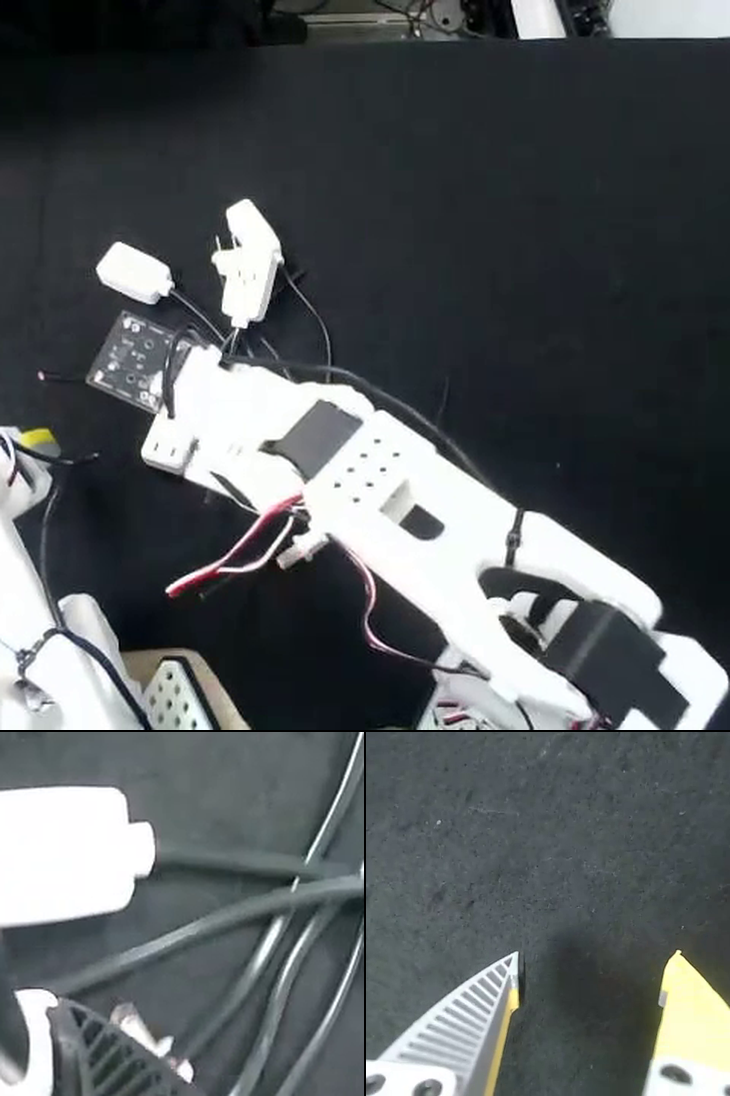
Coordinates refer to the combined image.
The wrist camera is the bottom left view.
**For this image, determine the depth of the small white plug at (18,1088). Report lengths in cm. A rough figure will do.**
about 12cm

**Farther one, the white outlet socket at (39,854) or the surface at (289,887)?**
the surface at (289,887)

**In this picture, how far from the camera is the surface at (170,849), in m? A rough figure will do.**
about 0.20m

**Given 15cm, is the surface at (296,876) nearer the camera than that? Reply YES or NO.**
NO

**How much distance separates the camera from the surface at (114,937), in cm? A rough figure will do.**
about 19cm

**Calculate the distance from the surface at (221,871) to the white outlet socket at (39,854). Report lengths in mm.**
about 55mm

